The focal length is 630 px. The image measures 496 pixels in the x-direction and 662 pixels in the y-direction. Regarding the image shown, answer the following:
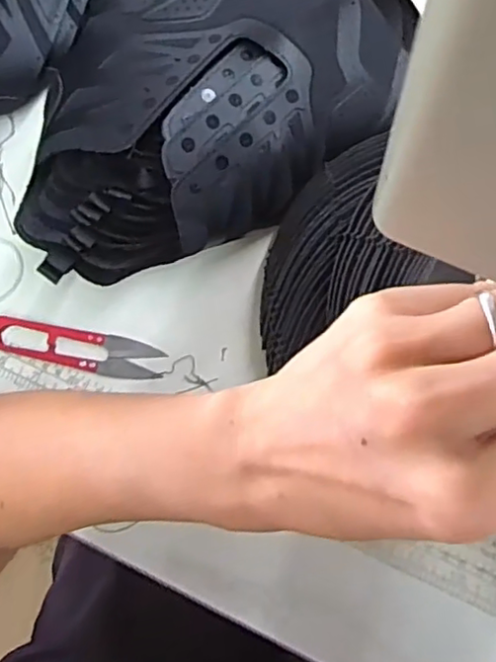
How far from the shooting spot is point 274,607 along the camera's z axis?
0.383m

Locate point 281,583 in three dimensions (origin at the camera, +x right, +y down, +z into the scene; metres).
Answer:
(0.019, 0.143, 0.389)

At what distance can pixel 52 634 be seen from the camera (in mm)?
557

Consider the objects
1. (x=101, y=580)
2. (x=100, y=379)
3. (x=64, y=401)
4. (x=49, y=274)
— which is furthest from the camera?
(x=101, y=580)

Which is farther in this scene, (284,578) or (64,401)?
(284,578)

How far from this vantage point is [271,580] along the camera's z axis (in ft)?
1.278

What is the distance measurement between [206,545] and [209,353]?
0.374 feet

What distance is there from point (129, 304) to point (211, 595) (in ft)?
0.596

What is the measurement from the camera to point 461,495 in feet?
0.508

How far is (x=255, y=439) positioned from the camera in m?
0.217

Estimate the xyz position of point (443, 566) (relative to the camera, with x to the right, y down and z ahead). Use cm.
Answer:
(11.1, 13.2, 38.0)

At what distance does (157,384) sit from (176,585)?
0.115 meters

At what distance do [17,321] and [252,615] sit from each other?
231 mm

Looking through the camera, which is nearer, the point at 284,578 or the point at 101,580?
the point at 284,578

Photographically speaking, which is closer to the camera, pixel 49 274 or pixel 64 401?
pixel 64 401

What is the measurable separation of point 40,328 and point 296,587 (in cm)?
22.5

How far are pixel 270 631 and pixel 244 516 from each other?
184mm

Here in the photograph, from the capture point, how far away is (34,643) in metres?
0.580

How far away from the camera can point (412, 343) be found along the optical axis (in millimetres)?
170

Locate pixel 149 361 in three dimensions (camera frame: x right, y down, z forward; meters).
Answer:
(-0.064, 0.018, 0.419)

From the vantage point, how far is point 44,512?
0.285 metres

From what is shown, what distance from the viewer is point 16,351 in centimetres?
42.6

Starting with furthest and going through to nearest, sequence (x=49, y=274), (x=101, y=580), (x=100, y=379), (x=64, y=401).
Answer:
(x=101, y=580) → (x=100, y=379) → (x=49, y=274) → (x=64, y=401)
